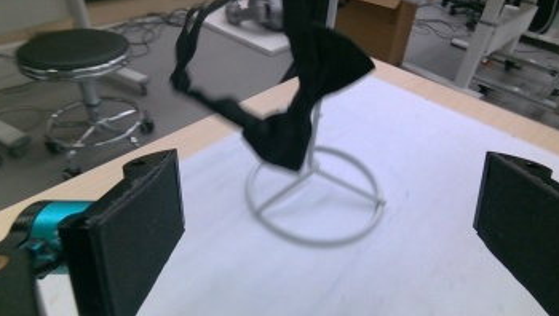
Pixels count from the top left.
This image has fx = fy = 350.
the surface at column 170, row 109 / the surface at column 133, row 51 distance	0.710 m
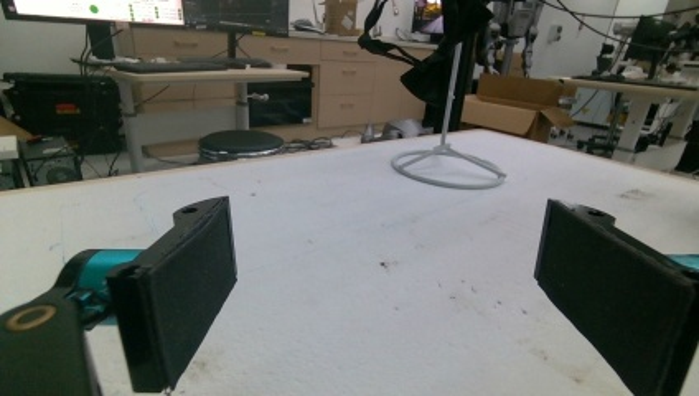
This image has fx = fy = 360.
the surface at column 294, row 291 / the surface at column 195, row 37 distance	2.471 m
